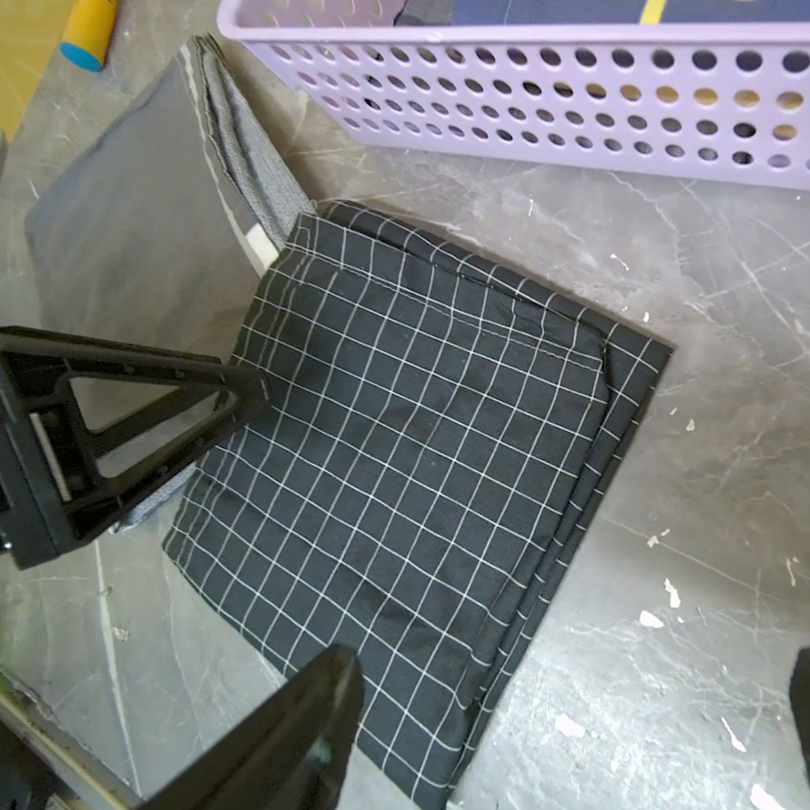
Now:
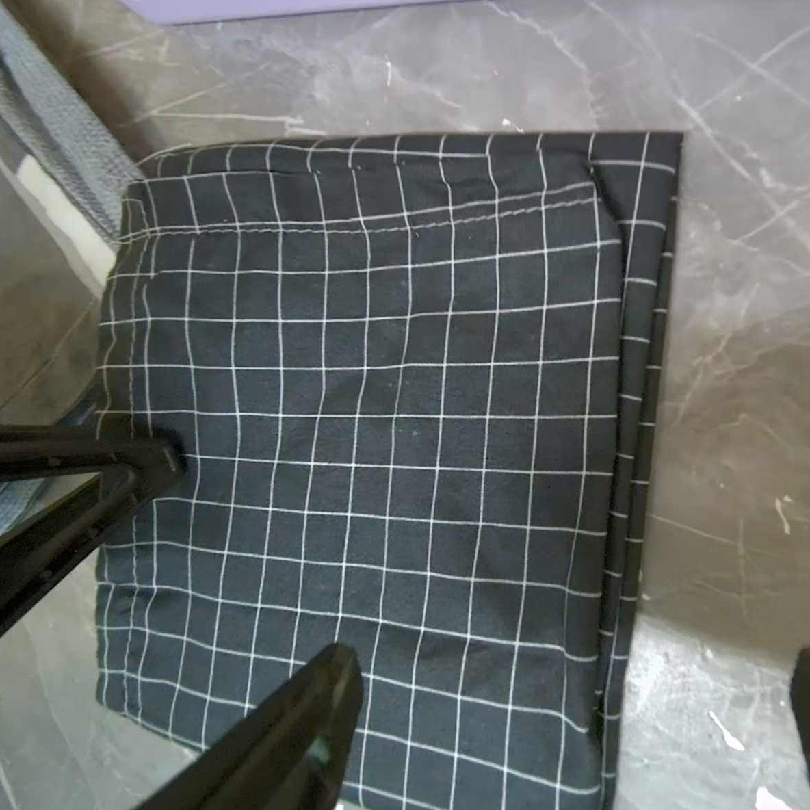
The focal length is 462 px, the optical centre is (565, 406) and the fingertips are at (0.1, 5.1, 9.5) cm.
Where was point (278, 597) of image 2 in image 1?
[304, 530]
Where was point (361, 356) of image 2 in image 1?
[418, 395]
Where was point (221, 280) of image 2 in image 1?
[345, 305]
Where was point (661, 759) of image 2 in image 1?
[679, 751]
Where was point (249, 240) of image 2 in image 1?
[373, 288]
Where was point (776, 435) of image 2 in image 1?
[791, 511]
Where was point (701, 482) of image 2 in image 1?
[731, 538]
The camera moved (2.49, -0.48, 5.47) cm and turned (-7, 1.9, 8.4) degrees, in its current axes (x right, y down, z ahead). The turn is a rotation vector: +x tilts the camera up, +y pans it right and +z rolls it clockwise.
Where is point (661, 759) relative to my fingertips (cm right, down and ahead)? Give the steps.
Match in image 1: (679, 751)
Lens distortion: small
Corrected for the turn = (679, 751) rotated by (7, -1.9, -8.4) degrees = (696, 651)
Parallax in y = 651 - 759 = -108 px
Pixels from centre = 651 - 406 = 245 px
Depth = (focal length * move down - pixels from centre * move ahead) / parallax = (462 * (-0.48) - 245 * 5.47) / (-108) = (-221.76 - 1340.15) / (-108) = -1561.91 / (-108) = 14.5 cm
Right of the camera ≈ 3.0 cm
Down from the camera ≈ 10.4 cm
From the fingertips = (right, down, depth) - fingertips = (3.0, 10.4, 14.5) - (0.1, 5.1, 9.5) = (2.9, 5.3, 5.0) cm
Between the fingers? no
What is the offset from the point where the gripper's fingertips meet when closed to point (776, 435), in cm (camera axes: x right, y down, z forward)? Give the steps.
Match in image 1: (791, 511)
Lens distortion: small, but non-square pixels can throw off triangulation
Estimated depth ≈ 13.6 cm
Right of the camera = (x - centre x) * depth / focal length = (776 - 565) * 13.6 / 462 = 6.2 cm
Down from the camera = (y - centre y) * depth / focal length = (435 - 406) * 13.6 / 462 = 0.9 cm
From the fingertips = (right, down, depth) - fingertips = (6.2, 0.9, 13.6) - (0.1, 5.1, 9.5) = (6.1, -4.2, 4.1) cm
Between the fingers? no
